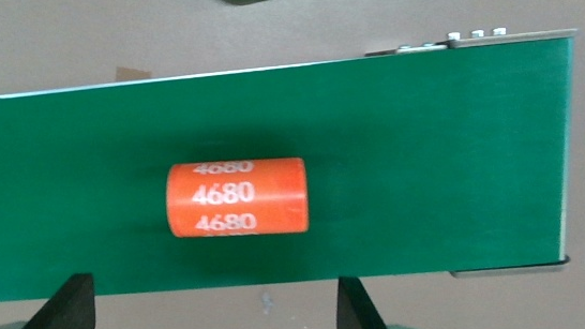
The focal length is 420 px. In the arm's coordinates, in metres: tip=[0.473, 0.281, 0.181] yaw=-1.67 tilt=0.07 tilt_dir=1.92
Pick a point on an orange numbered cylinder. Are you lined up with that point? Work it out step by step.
Orange numbered cylinder: pixel (237, 196)
Going straight down, the gripper lands at: (245, 174)
Error right in the image ~ 0.005 m
Error up in the image ~ 0.029 m (as if seen from straight overhead; perspective puts the point's pixel below the landing spot)
Image right, in the arm's axes = (cos(yaw), sin(yaw)) = (cos(-1.67), sin(-1.67)) = (-0.099, -0.995)
Image up, in the arm's axes = (-sin(yaw), cos(yaw)) = (0.995, -0.099)
Move = error right * image right + error up * image up = 0.005 * (-0.099, -0.995) + 0.029 * (0.995, -0.099) = (0.028, -0.008) m
Target = tip + move = (0.473, 0.281) + (0.028, -0.008) = (0.501, 0.273) m
Distance to move = sqrt(0.028**2 + (-0.008)**2) = 0.029 m
Lined up (within 0.02 m)? 0.029 >= 0.02, so no
